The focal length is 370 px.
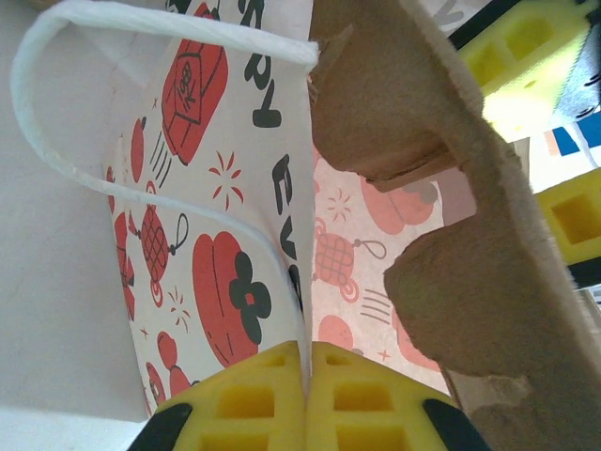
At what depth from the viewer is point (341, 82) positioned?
10.5 centimetres

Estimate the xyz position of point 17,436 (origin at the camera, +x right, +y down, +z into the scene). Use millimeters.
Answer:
(-182, 136, 236)

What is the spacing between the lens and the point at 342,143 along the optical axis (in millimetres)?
114

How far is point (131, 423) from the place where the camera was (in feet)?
0.905

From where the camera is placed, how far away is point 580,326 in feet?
0.202

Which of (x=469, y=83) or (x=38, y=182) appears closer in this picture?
(x=469, y=83)

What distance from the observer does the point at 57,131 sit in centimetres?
28.1

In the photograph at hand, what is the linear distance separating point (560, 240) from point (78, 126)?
32.4cm

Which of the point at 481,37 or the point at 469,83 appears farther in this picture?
the point at 481,37

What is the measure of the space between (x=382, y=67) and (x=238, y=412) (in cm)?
8.6

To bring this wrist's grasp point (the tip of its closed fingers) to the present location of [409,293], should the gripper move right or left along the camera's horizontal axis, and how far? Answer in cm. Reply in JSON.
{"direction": "right", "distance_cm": 2.6}

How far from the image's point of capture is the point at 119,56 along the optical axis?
1.054 feet

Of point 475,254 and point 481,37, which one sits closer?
point 475,254

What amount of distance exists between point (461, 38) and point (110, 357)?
0.297 metres

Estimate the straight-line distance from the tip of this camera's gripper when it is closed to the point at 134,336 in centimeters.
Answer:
22.9

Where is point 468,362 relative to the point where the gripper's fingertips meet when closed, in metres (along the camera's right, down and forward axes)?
(0.036, -0.004, -0.012)

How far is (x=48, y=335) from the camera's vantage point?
0.836ft

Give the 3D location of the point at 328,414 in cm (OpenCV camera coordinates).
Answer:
(0.4, 3.1, 6.0)

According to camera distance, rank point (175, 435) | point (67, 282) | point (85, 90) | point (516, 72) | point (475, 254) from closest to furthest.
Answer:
point (175, 435), point (475, 254), point (516, 72), point (67, 282), point (85, 90)

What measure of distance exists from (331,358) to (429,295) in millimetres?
29

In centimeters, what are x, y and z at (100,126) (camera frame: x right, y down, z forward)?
(-16.5, -8.1, 30.1)

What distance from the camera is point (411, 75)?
0.089 metres

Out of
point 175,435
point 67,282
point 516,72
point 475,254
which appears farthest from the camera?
point 67,282

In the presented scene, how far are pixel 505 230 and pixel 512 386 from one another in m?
0.031

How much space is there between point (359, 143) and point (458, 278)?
49 mm

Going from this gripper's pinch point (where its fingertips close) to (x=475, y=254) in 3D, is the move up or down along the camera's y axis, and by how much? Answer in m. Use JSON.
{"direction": "up", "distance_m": 0.029}

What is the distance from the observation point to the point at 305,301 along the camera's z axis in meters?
0.082
